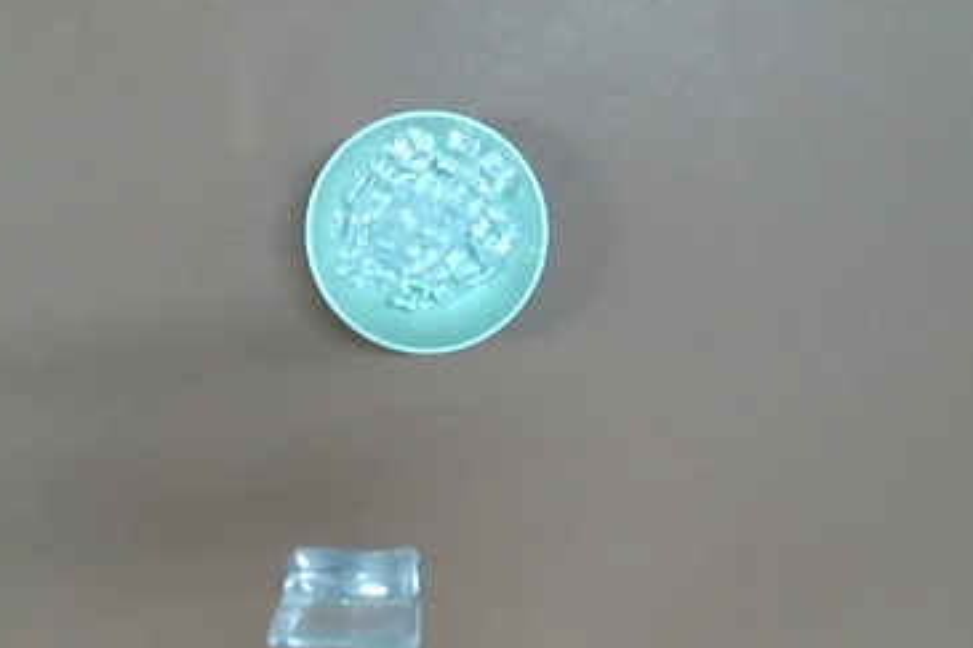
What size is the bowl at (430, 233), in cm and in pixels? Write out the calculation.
Physical span ≈ 13.7 cm
Edges: (426, 110), (426, 353)
Span in pixels = 353 - 110 = 243 px
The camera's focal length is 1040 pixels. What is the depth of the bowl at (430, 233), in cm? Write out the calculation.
Distance from the camera = focal length · physical span / span in pixels = 1040 · 13.7 / 243 = 58.6 cm
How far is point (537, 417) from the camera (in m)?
0.644
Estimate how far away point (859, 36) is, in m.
0.602
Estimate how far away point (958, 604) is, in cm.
66.5
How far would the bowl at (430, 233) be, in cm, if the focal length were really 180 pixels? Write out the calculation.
Distance from the camera = focal length · physical span / span in pixels = 180 · 13.7 / 243 = 10.1 cm
